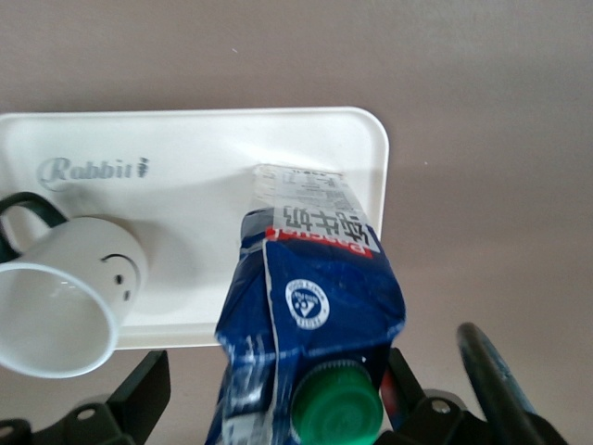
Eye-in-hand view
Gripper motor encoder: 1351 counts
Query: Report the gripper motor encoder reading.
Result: The gripper motor encoder reads 1351 counts.
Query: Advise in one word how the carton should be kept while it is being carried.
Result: Upright
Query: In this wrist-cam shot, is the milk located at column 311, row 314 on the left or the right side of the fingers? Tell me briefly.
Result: From what I can see, right.
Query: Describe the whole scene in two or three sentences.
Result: A white tray printed with the word "Rabbit" lies on a plain brownish-grey surface. A white mug with a dark handle and a simple face drawn on it is at the left, and a blue carton with a green cap is in front of the tray. Black gripper parts are visible along the bottom edge.
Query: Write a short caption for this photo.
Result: A mug and a carton by a white tray, seen from a gripper's camera.
